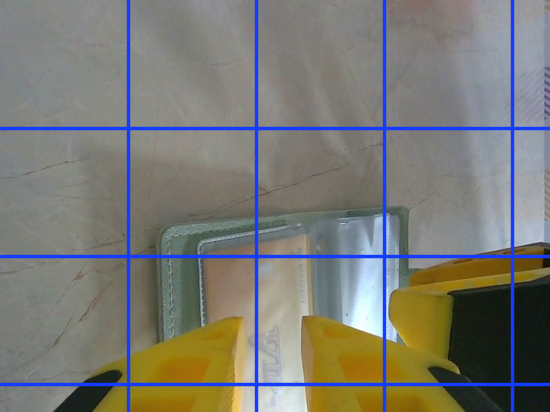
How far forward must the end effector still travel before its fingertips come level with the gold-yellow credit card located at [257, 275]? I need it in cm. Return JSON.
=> {"estimate_cm": 4}
